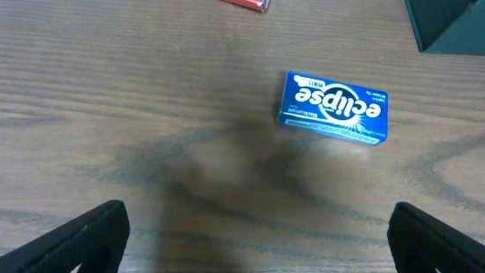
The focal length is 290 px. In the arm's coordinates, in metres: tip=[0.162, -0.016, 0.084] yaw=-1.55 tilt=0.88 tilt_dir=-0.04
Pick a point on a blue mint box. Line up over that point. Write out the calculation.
Blue mint box: at (336, 109)
Spot straight below the gripper: (242, 229)
Gap right in the image ≈ 0.063 m
Gap up in the image ≈ 0.078 m
Image right, in the arm's axes = (cos(yaw), sin(yaw)) = (cos(-1.55), sin(-1.55)) = (0.021, -1.000)
Image up, in the arm's axes = (-sin(yaw), cos(yaw)) = (1.000, 0.021)
Move = gap right * image right + gap up * image up = 0.063 * (0.021, -1.000) + 0.078 * (1.000, 0.021) = (0.079, -0.061) m
Goal = tip + move = (0.162, -0.016) + (0.079, -0.061) = (0.241, -0.077) m
Distance to move = sqrt(0.079^2 + (-0.061)^2) = 0.100 m
Lined up before moving (within 0.02 m)? 0.100 >= 0.02, so no
